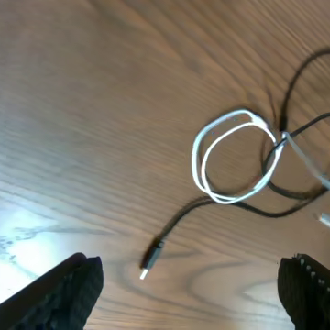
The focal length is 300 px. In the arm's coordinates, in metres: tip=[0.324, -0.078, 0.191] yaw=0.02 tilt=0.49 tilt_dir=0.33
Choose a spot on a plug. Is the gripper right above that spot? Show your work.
Plug: pixel (151, 261)
Going straight down, the gripper lands at: (88, 140)
Gap right in the picture ≈ 0.055 m
Gap up in the picture ≈ -0.142 m
Picture right, in the arm's axes = (cos(yaw), sin(yaw)) = (cos(0.02), sin(0.02)) = (1.000, 0.020)
Picture up, in the arm's axes = (-sin(yaw), cos(yaw)) = (-0.020, 1.000)
Move = gap right × picture right + gap up × picture up = 0.055 × (1.000, 0.020) + (-0.142) × (-0.020, 1.000) = (0.058, -0.141) m
New position = tip + move = (0.324, -0.078) + (0.058, -0.141) = (0.382, -0.219) m
Distance to move = √(0.058² + (-0.141)²) = 0.152 m
Lined up (within 0.02 m)? 0.152 ≥ 0.02, so no
